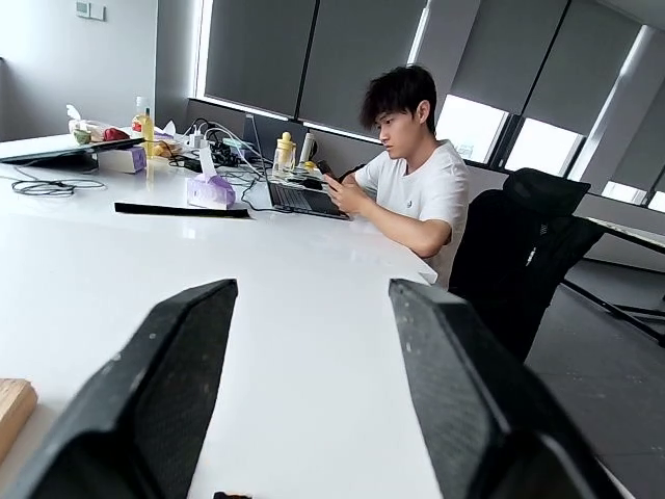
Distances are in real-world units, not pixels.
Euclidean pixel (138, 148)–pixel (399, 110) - 0.713 m
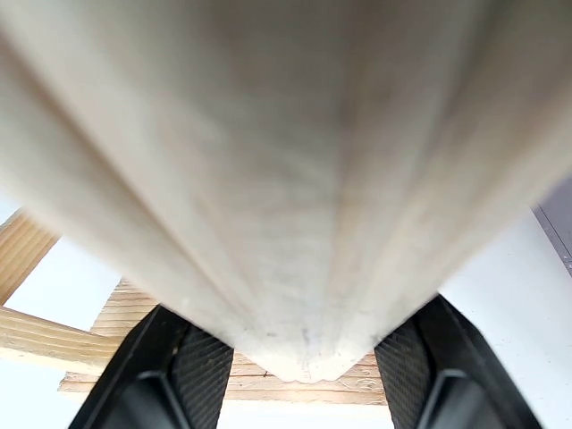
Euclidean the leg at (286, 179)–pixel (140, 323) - 0.050 m
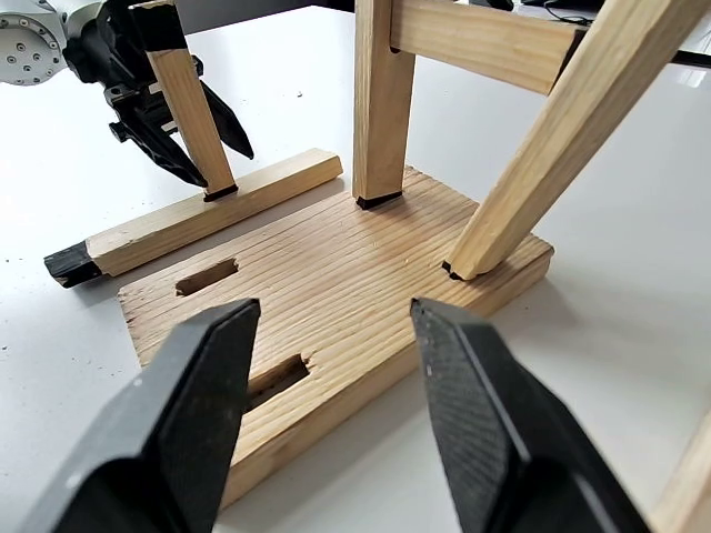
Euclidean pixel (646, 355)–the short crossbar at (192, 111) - 0.310 m
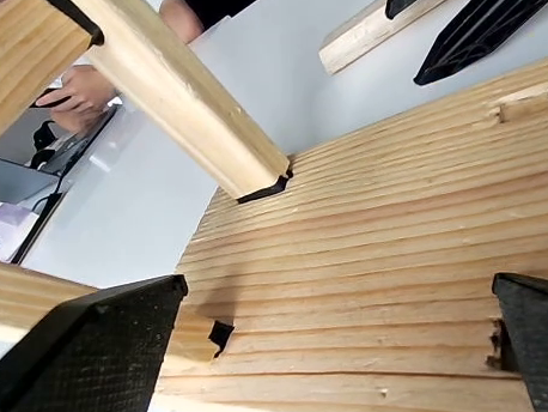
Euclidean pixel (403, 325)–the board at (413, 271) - 0.020 m
